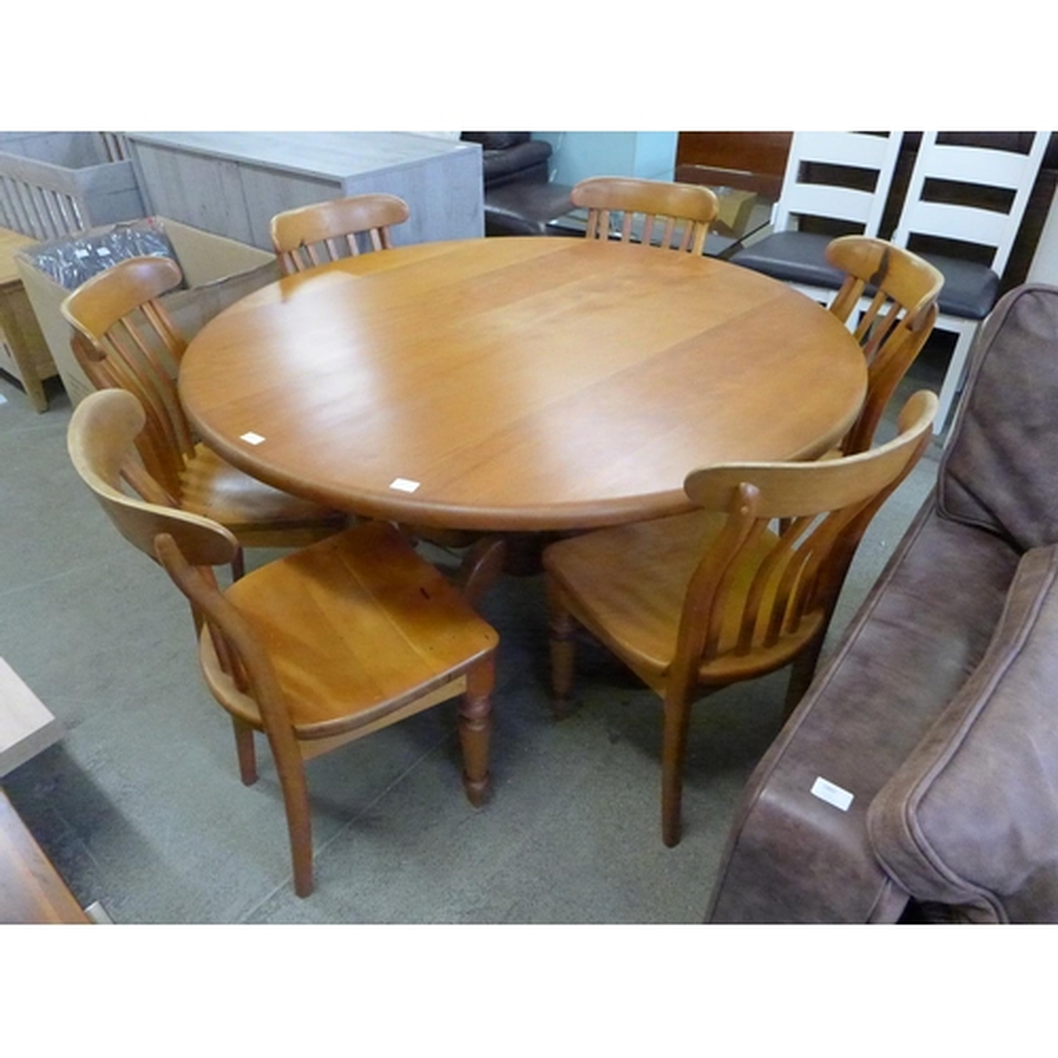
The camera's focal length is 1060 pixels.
The estimated depth of the grey sideboard near x=307, y=178 from the camera is 2.89 meters.
Measured point to point, the grey sideboard near x=307, y=178 and the wooden chair seat near x=352, y=635 are 1.61 meters apart.
Looking at the chair backrest near x=170, y=542 and the dining chair near x=305, y=627, the camera sits closer to the chair backrest.
Measured from the camera, the wooden chair seat near x=352, y=635 is 1.79 meters away.
Of the point at x=83, y=612 and the point at x=341, y=796, the one in front from the camera's view is the point at x=341, y=796.
Comparing the point at x=847, y=149 with the point at x=530, y=754, the object at greater depth is the point at x=847, y=149.
